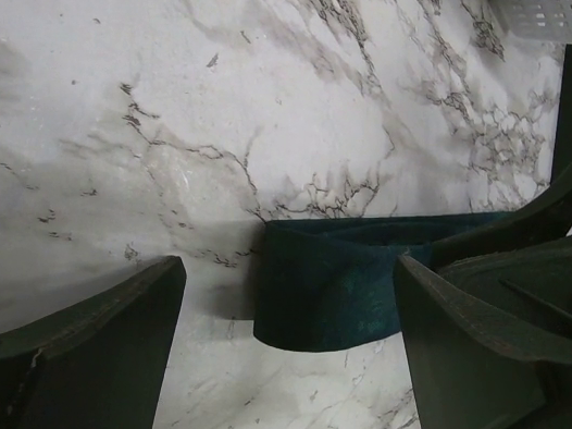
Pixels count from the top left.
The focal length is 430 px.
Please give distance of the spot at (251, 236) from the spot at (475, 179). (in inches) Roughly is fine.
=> 9 in
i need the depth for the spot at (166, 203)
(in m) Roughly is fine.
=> 0.15 m
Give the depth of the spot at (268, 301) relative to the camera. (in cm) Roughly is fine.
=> 17 cm
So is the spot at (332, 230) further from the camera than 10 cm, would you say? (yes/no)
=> yes
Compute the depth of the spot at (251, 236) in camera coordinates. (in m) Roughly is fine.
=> 0.18 m
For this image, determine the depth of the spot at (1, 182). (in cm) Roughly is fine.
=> 12 cm
